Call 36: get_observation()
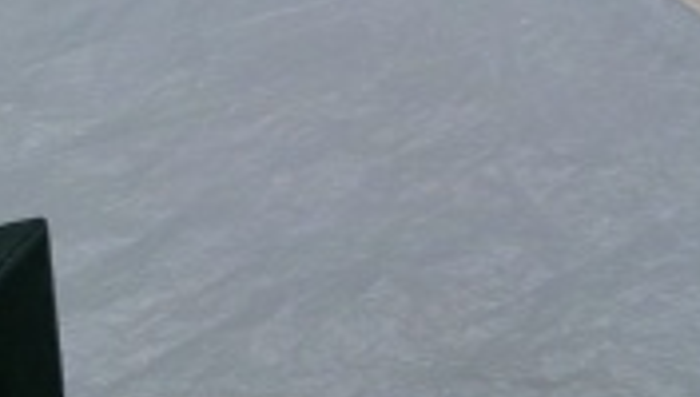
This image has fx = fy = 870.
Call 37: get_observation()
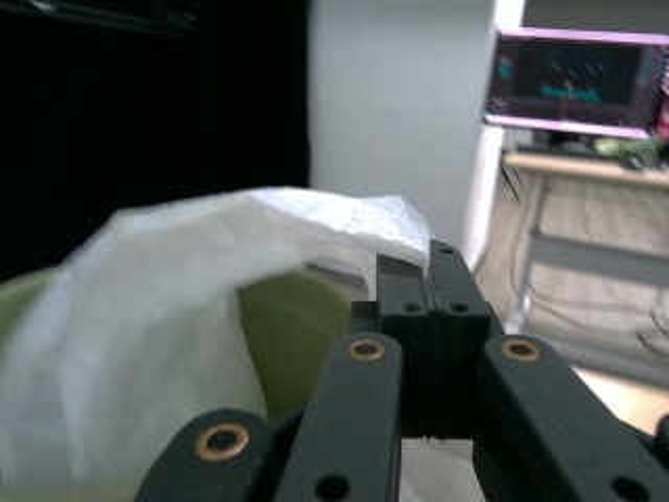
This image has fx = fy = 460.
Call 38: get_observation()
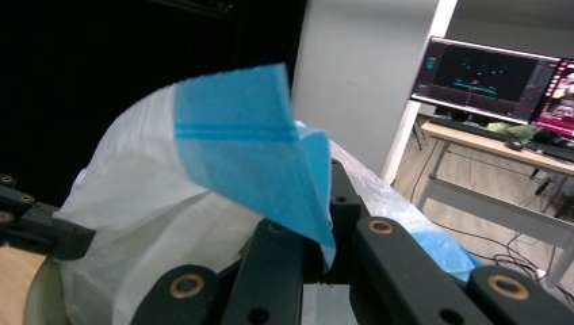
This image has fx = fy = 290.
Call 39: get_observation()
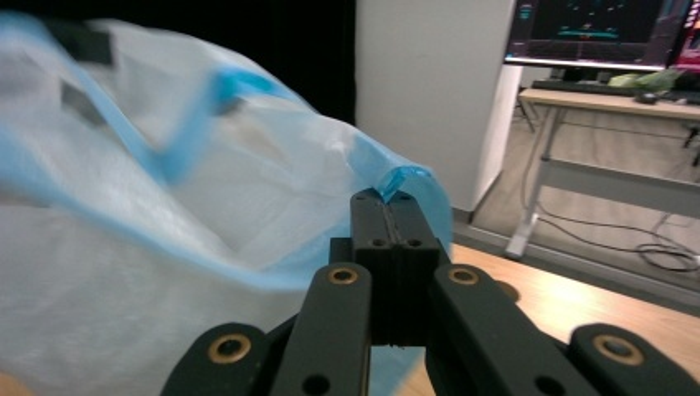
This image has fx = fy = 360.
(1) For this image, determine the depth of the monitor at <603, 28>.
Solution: 1.441 m
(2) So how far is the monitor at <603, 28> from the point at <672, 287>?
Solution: 1.099 m
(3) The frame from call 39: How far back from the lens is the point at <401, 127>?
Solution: 1.928 m
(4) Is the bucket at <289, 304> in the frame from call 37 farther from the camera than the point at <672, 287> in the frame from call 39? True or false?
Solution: false
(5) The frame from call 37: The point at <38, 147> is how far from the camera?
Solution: 1.215 m
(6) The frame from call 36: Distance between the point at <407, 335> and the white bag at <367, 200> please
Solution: 0.041 m
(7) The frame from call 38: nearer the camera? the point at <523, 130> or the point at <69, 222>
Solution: the point at <69, 222>
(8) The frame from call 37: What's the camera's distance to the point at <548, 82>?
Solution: 1.621 m
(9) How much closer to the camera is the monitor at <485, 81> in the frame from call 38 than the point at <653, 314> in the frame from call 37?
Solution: 0.430 m
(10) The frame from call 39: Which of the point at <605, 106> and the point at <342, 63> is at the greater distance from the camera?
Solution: the point at <342, 63>
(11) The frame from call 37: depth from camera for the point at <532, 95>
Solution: 1.653 m
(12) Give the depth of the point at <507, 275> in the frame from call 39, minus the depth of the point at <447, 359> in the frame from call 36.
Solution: 0.341 m
